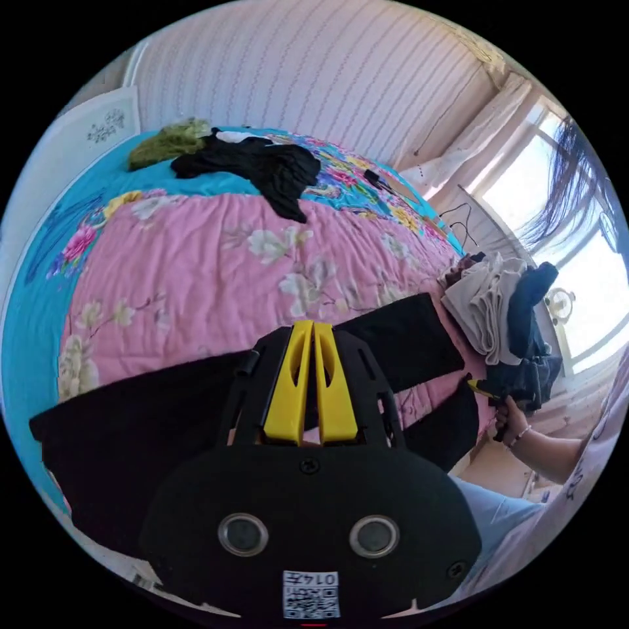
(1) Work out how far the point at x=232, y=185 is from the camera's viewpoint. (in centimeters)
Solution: 47.2
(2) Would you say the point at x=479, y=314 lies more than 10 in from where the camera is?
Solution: Yes.
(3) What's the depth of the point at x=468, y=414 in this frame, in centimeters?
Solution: 40.2
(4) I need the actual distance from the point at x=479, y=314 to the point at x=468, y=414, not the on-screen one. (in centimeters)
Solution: 31.8
